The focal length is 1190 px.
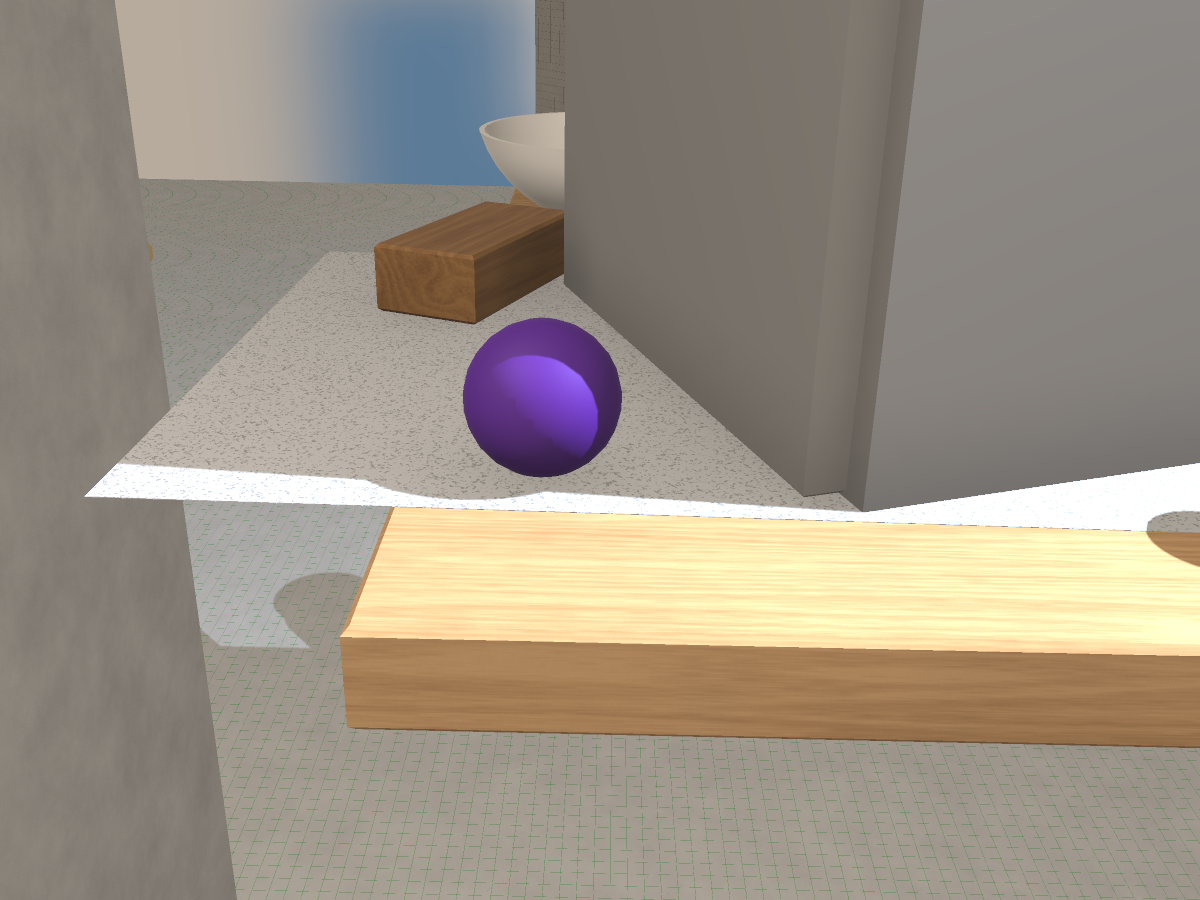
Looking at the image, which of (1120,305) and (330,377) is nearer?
(1120,305)

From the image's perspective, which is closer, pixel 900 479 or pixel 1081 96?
pixel 1081 96

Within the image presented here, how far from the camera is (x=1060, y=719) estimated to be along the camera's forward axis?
28.5 cm

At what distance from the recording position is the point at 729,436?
38.8 centimetres

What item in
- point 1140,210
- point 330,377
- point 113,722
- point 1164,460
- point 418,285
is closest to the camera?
point 1140,210

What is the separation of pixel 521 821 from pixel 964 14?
1.263 metres

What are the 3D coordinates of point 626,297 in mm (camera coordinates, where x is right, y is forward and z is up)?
(10, 463, 60)

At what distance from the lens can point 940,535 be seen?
1.073ft

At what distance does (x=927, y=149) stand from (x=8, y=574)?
0.553m

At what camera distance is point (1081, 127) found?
312 millimetres

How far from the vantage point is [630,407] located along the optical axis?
0.410m

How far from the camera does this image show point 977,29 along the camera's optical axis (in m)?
0.291

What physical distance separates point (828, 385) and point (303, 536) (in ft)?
6.014

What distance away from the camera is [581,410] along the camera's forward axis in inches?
13.06

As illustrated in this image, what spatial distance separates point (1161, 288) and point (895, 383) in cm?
8.8

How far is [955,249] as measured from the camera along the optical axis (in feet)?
1.030

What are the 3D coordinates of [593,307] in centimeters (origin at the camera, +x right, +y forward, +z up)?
(-0.3, 50.4, 6.1)

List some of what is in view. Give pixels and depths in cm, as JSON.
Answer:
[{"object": "ball", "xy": [542, 397], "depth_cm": 32.8}]
